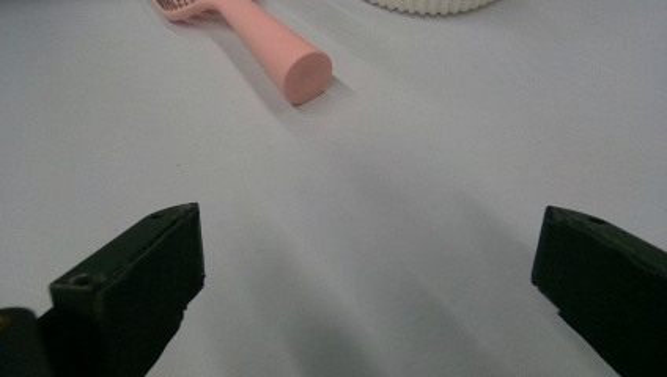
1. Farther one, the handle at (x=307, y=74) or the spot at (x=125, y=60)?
spot at (x=125, y=60)
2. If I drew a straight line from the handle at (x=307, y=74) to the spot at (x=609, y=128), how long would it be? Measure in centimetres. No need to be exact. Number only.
15
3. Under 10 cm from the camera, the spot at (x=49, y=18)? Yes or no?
No
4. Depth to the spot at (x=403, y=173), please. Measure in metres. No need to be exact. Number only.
0.16
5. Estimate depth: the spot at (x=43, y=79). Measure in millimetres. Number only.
217
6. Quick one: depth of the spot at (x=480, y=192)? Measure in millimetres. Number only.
151
